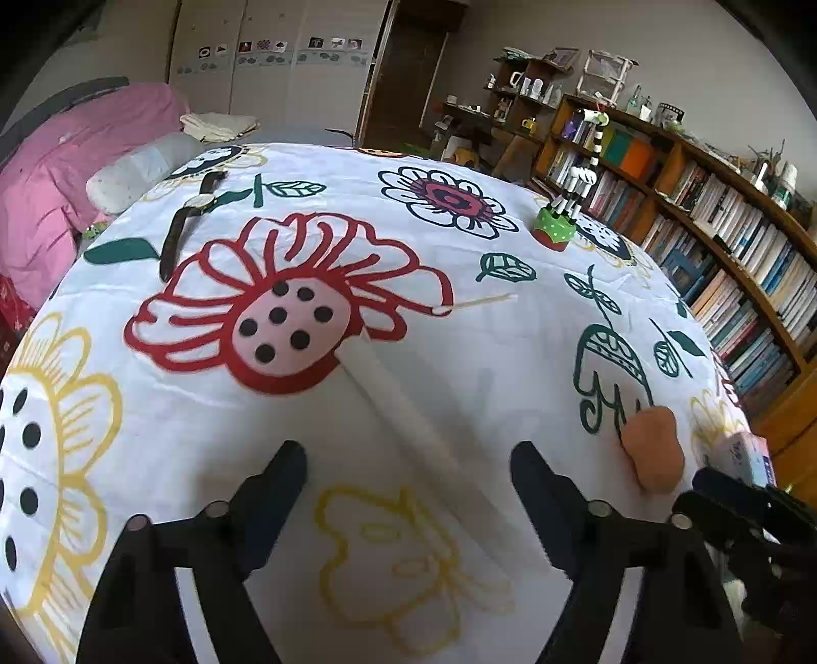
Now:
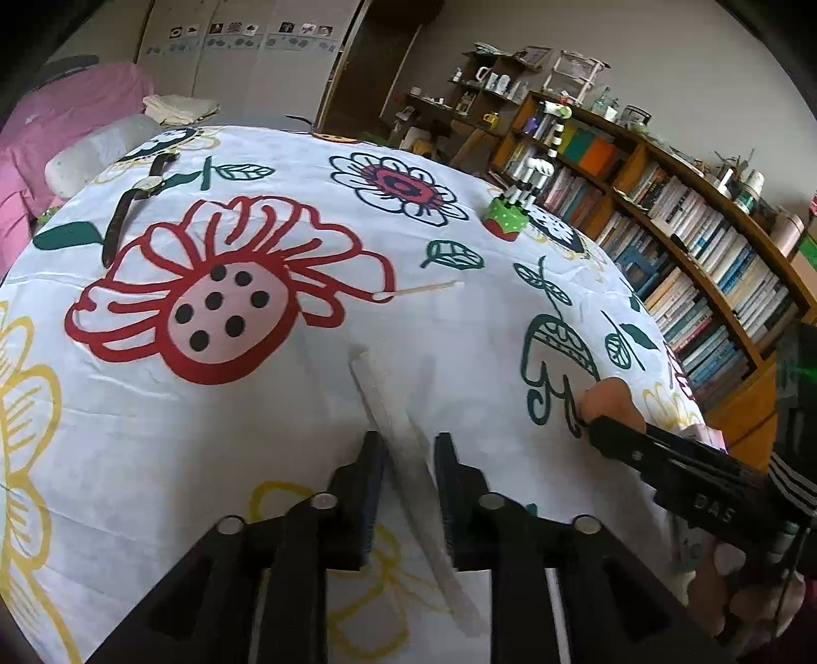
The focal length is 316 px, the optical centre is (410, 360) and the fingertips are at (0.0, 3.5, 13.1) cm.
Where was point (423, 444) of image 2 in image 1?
[481, 453]
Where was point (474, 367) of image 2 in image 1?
[530, 378]
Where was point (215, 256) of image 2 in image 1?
[275, 272]
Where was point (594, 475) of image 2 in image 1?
[644, 483]
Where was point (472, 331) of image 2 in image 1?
[527, 342]
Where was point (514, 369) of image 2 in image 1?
[567, 379]
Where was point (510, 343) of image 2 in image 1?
[564, 354]
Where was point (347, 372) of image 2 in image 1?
[410, 384]
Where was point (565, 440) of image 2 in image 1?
[616, 448]
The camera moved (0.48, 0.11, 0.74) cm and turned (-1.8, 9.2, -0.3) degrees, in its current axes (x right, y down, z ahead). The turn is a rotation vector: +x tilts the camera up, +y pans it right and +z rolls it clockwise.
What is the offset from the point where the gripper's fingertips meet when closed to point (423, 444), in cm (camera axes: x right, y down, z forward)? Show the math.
In image 1: (481, 453)
Lens distortion: small
Corrected for the turn = (481, 453) rotated by (1.8, -9.2, 0.3) degrees = (428, 441)
Disparity in x = 428 - 423 = 5 px, too small to triangulate
Depth ≈ 13.7 cm
Right of the camera ≈ 0.5 cm
Down from the camera ≈ 3.8 cm
From the fingertips = (right, down, depth) - fingertips = (0.5, 3.8, 13.7) - (0.0, 3.5, 13.1) = (0.5, 0.3, 0.6) cm
If I closed now, would that point be between the fingertips? maybe
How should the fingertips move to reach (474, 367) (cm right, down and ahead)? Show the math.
In image 1: (530, 378)
Lens distortion: small
Corrected for the turn = (530, 378) rotated by (1.8, -9.2, 0.3) degrees = (475, 368)
Disparity in x = 475 - 474 = 1 px, too small to triangulate
Depth ≈ 17.7 cm
Right of the camera = (x - centre x) · depth / focal length = (474 - 410) · 17.7 / 316 = 3.6 cm
Down from the camera = (y - centre y) · depth / focal length = (367 - 360) · 17.7 / 316 = 0.4 cm
From the fingertips = (right, down, depth) - fingertips = (3.6, 0.4, 17.7) - (0.0, 3.5, 13.1) = (3.6, -3.1, 4.6) cm
If I closed now, would that point be between the fingertips? no
